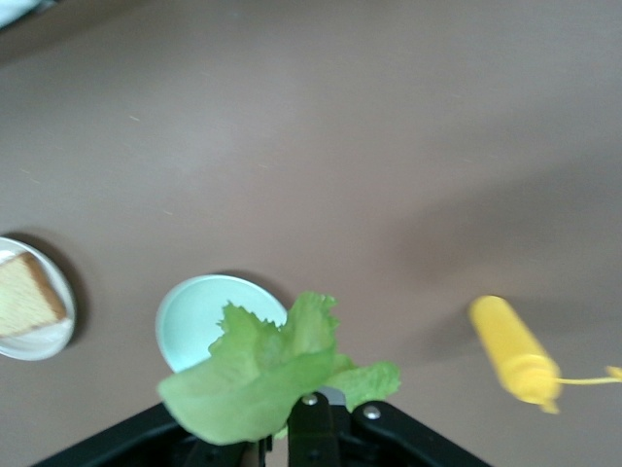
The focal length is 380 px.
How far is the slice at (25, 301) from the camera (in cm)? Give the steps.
Physical span ~ 11.0 cm
Edge pixels: (11, 259), (34, 328)
Apparent span = sqrt((34 - 11)**2 + (328 - 259)**2) = 73 px
Distance from the camera = focal length * physical span / apparent span = 380 * 11.0 / 73 = 57.3 cm
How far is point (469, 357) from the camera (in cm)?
50.4
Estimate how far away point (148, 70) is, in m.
0.46
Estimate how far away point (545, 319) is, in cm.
47.5
